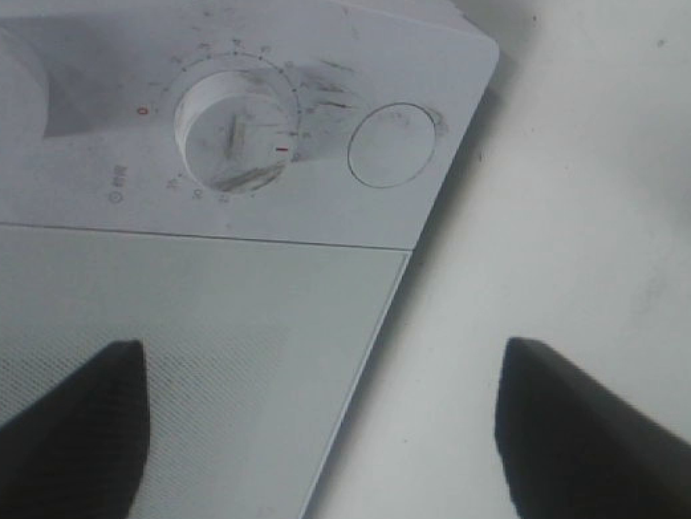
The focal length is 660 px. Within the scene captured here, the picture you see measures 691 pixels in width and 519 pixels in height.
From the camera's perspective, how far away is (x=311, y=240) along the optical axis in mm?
262

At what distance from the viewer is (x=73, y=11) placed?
0.596 ft

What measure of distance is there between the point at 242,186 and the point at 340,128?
0.044m

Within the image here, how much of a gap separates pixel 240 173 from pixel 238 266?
5.6 cm

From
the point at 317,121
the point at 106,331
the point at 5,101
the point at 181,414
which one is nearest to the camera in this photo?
the point at 5,101

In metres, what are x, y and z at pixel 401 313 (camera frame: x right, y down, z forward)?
(0.027, 0.026, 0.323)

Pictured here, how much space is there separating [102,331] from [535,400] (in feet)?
0.637

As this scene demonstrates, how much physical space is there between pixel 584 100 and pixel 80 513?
0.200 metres

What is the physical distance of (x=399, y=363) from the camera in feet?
1.058

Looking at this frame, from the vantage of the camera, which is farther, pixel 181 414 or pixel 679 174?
pixel 181 414

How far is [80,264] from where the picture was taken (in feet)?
0.766

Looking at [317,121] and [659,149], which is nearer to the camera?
[659,149]

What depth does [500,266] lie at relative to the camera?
26.0 centimetres

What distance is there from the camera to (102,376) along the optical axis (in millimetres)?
100

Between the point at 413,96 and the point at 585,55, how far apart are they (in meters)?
0.060

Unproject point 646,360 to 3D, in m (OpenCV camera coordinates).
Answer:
(0.088, 0.029, 0.202)

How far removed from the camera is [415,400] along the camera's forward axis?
12.14 inches

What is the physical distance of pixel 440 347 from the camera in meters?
0.293

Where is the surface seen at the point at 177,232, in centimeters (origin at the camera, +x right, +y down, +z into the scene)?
(-6.1, -1.0, 23.9)

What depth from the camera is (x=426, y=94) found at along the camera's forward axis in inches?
9.41

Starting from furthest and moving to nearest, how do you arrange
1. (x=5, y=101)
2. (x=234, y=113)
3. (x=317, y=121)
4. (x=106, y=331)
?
(x=106, y=331), (x=317, y=121), (x=234, y=113), (x=5, y=101)

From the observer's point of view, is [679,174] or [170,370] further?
[170,370]
